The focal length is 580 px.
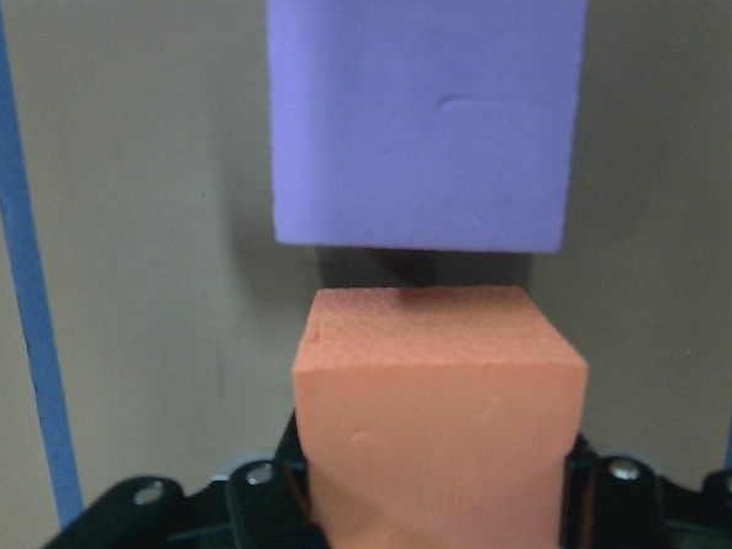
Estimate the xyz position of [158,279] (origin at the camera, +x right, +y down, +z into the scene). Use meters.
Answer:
(-0.066, 0.002, 0.187)

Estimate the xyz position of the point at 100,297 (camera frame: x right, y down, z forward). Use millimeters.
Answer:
(-86, 8, 189)

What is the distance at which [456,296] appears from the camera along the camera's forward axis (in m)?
0.156

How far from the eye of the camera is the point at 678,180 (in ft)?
0.580

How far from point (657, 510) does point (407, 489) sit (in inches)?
1.95

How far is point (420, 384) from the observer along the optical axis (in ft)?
0.385

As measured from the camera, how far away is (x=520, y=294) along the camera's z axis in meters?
0.156

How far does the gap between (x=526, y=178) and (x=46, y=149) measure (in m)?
0.144

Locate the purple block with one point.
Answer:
(424, 106)

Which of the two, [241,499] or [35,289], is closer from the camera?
[241,499]

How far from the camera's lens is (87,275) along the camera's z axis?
0.615ft

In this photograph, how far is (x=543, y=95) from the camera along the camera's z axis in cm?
10.9

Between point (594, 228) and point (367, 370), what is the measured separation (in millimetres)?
103

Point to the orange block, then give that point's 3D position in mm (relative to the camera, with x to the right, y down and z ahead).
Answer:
[436, 428], at (15, 32, 120)

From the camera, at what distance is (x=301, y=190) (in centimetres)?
11.5

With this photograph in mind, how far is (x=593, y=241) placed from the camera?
0.599 ft

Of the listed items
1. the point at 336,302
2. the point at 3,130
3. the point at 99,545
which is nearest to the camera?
the point at 99,545

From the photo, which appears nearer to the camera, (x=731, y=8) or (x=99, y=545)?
(x=99, y=545)

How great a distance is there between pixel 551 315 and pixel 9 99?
0.589 feet
